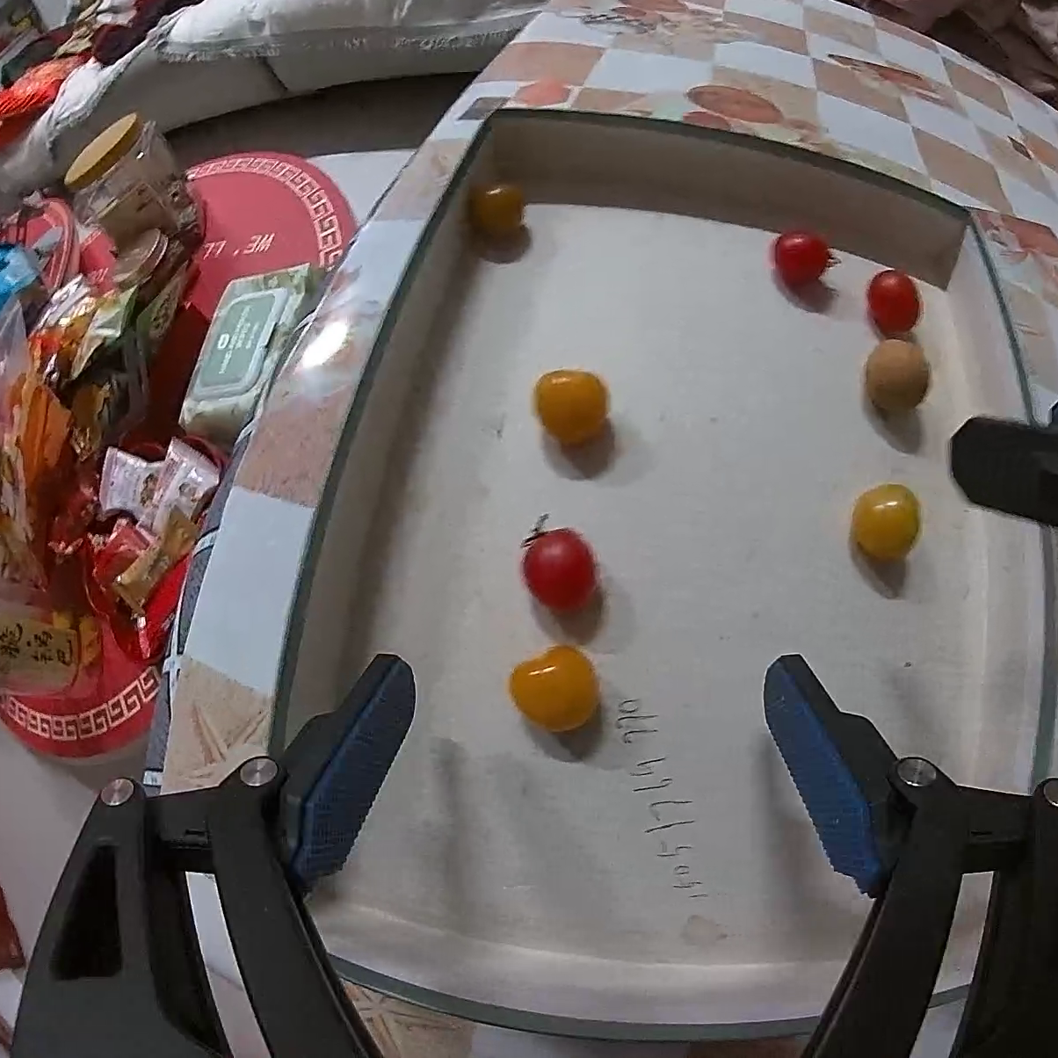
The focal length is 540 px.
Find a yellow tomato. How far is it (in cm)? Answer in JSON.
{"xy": [553, 687], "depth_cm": 12.4}
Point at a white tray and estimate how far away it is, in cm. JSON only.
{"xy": [708, 839], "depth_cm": 12.9}
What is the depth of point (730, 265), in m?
0.18
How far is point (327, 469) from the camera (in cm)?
12.4
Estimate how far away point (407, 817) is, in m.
0.13
